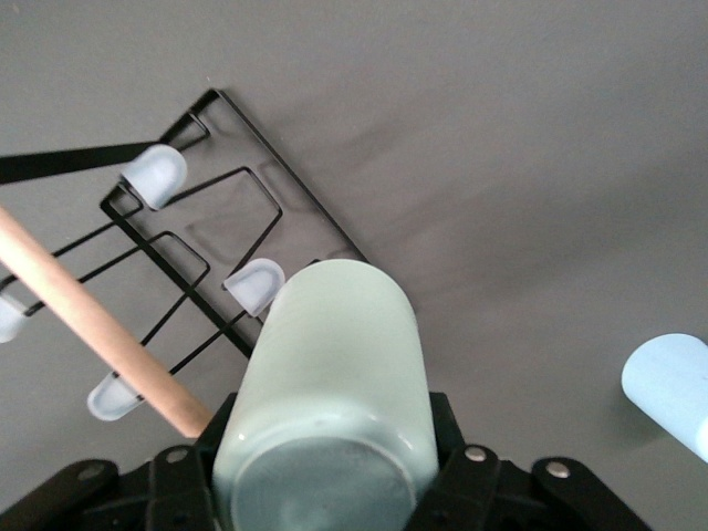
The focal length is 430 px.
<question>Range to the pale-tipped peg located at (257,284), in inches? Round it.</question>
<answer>approx. 7 in</answer>
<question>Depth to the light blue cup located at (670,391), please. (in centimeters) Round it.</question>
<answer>approx. 32 cm</answer>
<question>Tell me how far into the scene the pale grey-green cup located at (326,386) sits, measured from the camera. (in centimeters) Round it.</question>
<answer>approx. 12 cm</answer>
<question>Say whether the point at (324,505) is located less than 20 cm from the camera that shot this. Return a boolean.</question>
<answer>true</answer>
